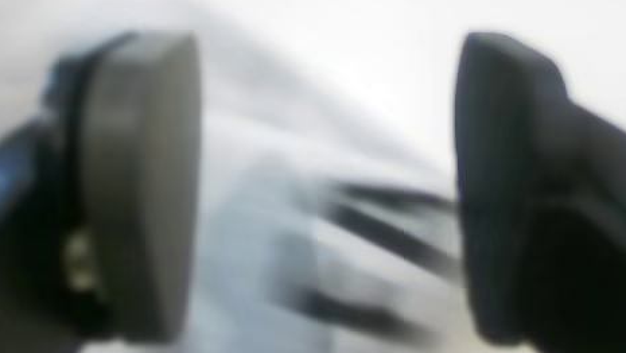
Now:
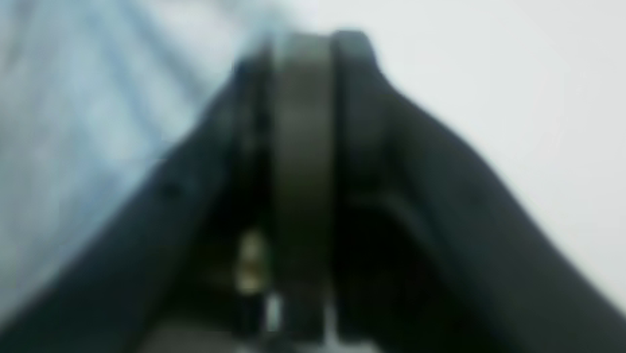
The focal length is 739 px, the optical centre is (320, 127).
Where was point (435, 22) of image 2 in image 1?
out of view
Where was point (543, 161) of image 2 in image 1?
hidden
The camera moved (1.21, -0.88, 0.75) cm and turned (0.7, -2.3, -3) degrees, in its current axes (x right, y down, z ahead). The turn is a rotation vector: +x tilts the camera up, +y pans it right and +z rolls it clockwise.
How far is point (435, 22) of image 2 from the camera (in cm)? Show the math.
In image 1: out of view, so can't triangulate
Estimated depth ~ 25.1 cm
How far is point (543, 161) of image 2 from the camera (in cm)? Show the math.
In image 1: hidden, so can't triangulate
Estimated depth ~ 22.7 cm
